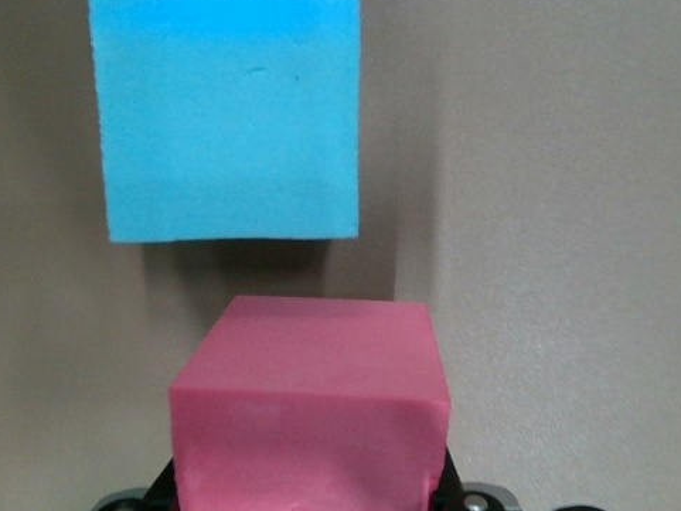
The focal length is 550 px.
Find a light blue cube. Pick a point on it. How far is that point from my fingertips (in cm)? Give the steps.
Where the fingertips would meet: pixel (315, 452), depth ≈ 16.4 cm
Light blue cube: pixel (227, 88), depth ≈ 12.8 cm
Forward = object depth − fingertip depth = 12.8 − 16.4 = -3.6 cm
Right of the fingertips ≈ -1.8 cm
Down from the fingertips ≈ -9.8 cm
Total distance = √(forward² + right² + down²) = √((-3.6)² + (-1.8)² + (-9.8)²) = 10.6 cm
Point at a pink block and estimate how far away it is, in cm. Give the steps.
Location: (312, 402)
Edge pixels: (173, 443), (445, 443)
Size in the image = 445 − 173 = 272 px
True size ≈ 5.8 cm
Depth = focal length × true size / size in the image = 550 × 5.8 / 272 = 11.7 cm
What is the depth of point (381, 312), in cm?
16.3
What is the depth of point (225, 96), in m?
0.13
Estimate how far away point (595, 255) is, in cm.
19.2
